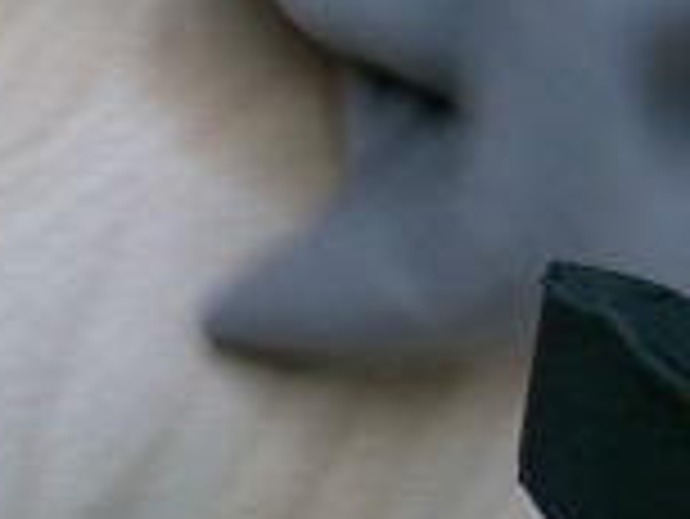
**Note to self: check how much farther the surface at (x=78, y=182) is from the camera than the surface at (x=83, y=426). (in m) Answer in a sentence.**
It's 0.023 m farther away.

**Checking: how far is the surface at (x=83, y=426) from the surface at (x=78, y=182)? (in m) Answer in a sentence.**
It's about 0.042 m.

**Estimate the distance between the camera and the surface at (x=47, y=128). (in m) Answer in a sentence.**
I'd say 0.158 m.

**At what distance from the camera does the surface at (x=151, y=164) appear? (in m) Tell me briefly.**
Estimated at 0.158 m.

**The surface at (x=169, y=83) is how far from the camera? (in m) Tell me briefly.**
Approximately 0.168 m.

